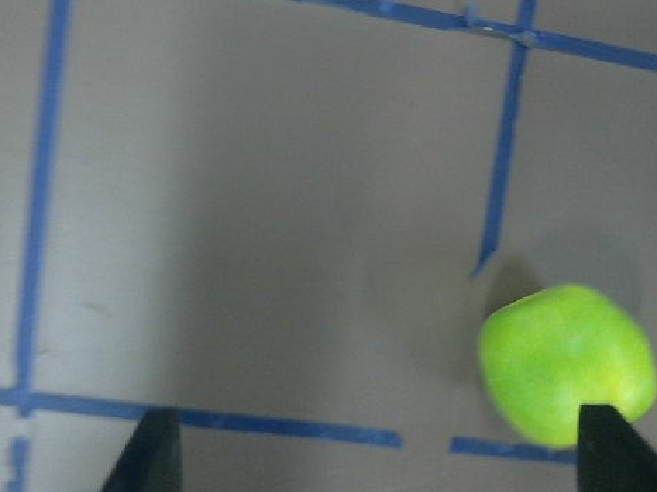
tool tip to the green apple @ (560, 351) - 20.1 cm
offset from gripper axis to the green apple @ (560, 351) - right: 10.5 cm and down: 4.5 cm
